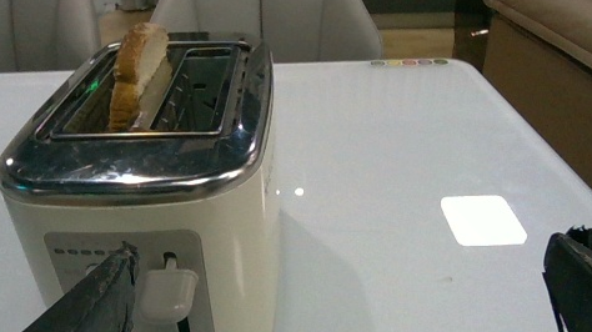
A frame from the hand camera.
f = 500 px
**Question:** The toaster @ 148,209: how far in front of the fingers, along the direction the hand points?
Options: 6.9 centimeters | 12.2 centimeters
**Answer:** 12.2 centimeters

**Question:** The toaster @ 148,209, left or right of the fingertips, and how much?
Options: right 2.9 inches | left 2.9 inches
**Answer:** left 2.9 inches

